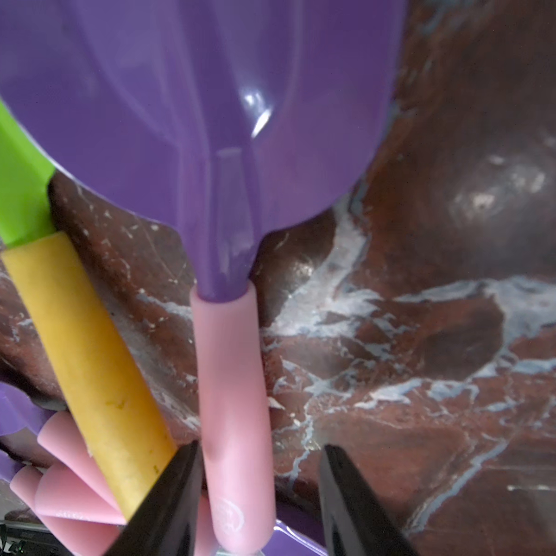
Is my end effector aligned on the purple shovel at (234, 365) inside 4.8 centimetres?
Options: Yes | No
Yes
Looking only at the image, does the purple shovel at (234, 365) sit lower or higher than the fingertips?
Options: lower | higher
higher
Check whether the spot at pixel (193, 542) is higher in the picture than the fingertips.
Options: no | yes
no
